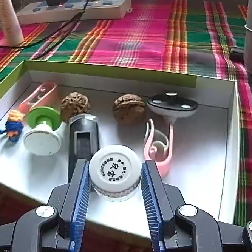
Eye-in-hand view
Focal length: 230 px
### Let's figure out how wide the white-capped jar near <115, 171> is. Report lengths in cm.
Maybe 2.6 centimetres.

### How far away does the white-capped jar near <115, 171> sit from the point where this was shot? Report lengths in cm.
Its depth is about 11.1 centimetres.

